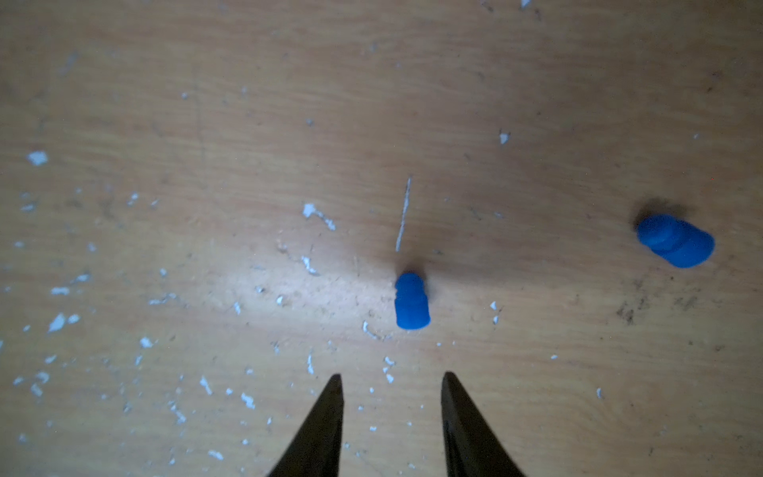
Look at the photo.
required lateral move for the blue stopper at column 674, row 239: right
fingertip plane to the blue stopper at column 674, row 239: 3 cm
